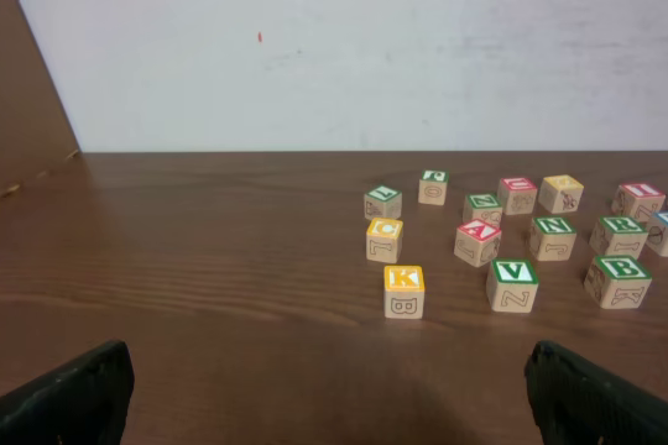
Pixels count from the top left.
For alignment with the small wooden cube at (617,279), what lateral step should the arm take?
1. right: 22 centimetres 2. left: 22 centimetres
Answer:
1. right: 22 centimetres
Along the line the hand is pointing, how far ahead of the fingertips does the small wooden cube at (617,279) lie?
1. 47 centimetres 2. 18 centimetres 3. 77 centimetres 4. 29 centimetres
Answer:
2. 18 centimetres
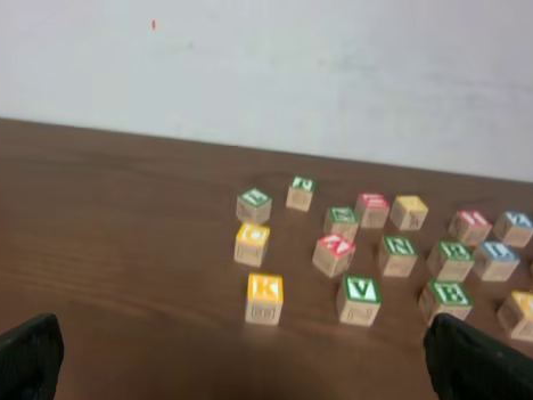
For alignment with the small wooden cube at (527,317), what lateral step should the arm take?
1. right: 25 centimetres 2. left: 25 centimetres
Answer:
1. right: 25 centimetres
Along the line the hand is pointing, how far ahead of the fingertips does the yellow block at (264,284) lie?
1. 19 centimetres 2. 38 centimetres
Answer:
1. 19 centimetres
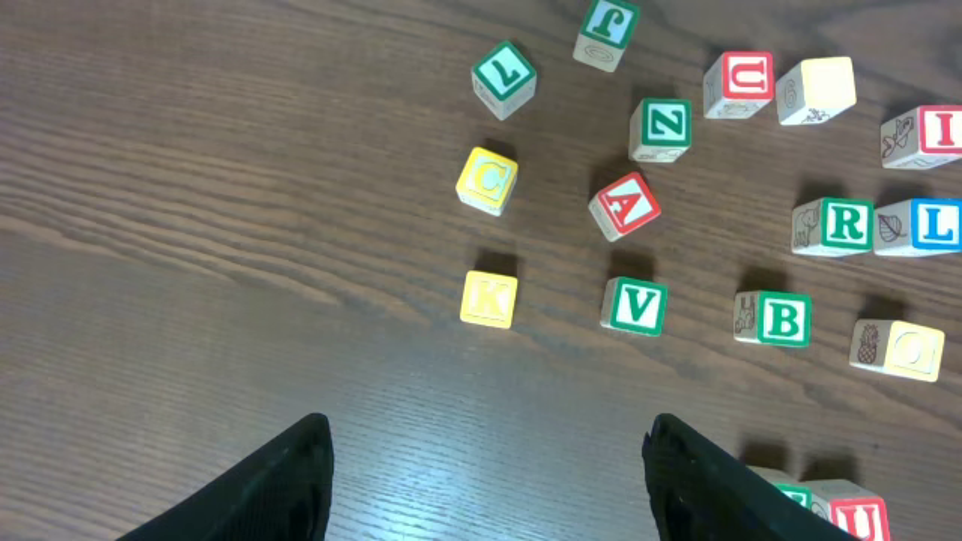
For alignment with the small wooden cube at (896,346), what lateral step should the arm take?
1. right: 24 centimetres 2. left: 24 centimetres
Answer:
1. right: 24 centimetres
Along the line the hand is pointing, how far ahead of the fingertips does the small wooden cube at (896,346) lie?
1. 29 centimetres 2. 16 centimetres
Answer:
2. 16 centimetres
